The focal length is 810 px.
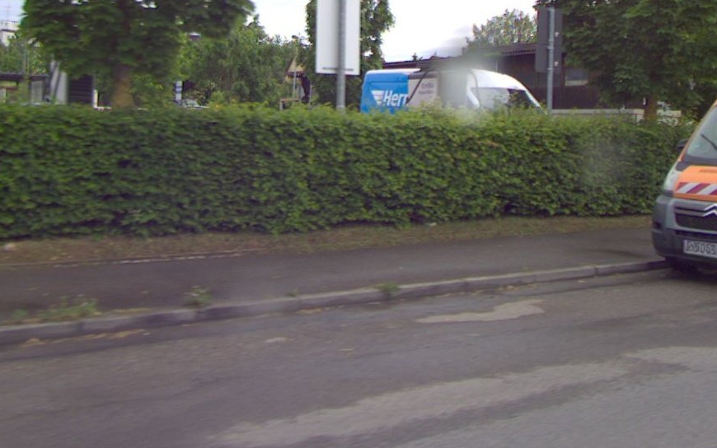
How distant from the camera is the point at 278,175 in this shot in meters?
10.5

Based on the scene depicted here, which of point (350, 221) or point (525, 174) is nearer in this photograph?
point (350, 221)

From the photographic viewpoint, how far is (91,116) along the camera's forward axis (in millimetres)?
8932

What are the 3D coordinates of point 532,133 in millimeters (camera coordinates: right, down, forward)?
(2699, -1382, 12918)

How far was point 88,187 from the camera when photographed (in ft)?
29.9

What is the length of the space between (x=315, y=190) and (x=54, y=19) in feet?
12.9

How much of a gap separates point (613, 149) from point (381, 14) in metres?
20.9

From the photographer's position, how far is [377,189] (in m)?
11.4

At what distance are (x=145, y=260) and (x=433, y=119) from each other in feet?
15.4

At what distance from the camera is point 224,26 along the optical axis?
374 inches

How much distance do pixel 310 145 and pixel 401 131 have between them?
1.49 metres

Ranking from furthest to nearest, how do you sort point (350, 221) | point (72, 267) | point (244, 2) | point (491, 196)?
point (491, 196), point (350, 221), point (244, 2), point (72, 267)

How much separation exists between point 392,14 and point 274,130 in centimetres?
2434

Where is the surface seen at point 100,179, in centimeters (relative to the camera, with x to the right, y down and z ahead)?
(-298, -48, 912)

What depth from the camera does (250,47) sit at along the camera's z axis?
4007 cm

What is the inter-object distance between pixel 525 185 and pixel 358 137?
132 inches

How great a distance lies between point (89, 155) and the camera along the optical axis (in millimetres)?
9028

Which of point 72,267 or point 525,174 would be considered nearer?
point 72,267

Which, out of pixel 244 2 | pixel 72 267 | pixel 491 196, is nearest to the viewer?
pixel 72 267

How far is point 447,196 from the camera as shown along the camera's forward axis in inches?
478

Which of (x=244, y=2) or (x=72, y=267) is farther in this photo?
(x=244, y=2)

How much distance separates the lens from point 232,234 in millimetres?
9971

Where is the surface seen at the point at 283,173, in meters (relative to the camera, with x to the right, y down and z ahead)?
(-0.99, -0.63, 10.47)
